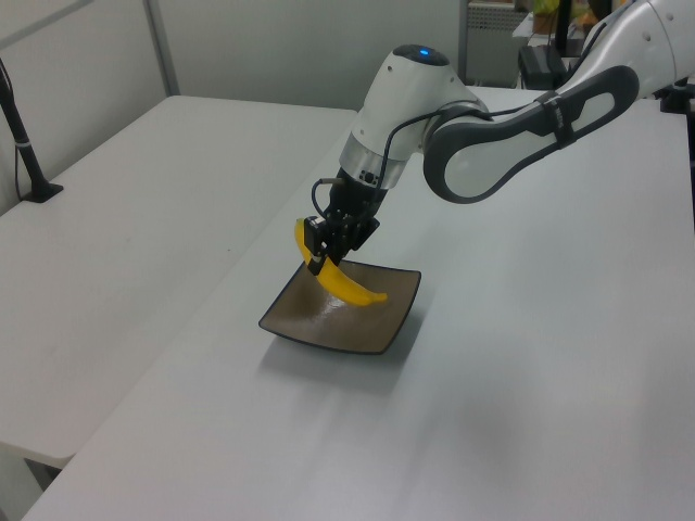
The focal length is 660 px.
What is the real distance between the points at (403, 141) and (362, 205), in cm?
10.8
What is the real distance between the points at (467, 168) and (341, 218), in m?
0.23
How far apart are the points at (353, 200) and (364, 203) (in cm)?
1.6
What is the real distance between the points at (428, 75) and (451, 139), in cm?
9.1
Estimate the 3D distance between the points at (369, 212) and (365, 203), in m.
0.02
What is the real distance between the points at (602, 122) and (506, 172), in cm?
12.3
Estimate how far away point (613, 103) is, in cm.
75.9
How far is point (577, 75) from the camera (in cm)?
76.6
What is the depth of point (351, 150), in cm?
87.4
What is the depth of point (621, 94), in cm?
75.5
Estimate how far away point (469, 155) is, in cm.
76.4
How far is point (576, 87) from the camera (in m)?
0.76
